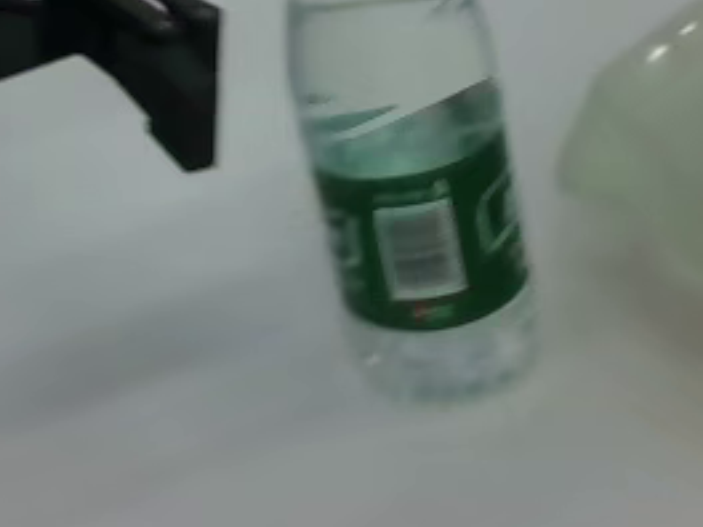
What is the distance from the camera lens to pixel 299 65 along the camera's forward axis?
451 mm

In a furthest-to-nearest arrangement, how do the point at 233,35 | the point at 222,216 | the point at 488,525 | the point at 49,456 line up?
the point at 233,35
the point at 222,216
the point at 49,456
the point at 488,525

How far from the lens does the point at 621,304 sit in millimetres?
524

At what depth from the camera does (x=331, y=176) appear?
0.461 m

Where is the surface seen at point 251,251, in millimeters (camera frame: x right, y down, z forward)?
(-37, -4, 594)

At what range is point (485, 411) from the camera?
0.489m

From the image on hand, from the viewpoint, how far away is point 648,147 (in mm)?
531

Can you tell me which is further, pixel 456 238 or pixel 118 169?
pixel 118 169

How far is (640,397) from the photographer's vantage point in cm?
48.2

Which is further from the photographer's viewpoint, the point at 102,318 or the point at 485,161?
the point at 102,318

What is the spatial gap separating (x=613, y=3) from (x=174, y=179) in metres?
0.219

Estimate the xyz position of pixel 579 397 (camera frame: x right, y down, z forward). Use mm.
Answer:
(67, 39, 486)

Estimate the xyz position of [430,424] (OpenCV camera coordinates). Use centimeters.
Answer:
(2.3, 4.8, 48.9)

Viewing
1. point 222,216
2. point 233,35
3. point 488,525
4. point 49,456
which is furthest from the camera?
point 233,35

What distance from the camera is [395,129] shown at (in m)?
0.445

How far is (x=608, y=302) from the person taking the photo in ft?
1.727

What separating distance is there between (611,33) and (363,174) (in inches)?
10.90

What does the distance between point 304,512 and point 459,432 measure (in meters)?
0.053

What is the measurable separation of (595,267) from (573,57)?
0.164 meters

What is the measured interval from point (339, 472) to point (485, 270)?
73mm

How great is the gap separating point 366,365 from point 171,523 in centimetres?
7.8

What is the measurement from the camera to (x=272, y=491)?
476mm

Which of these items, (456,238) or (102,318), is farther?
(102,318)
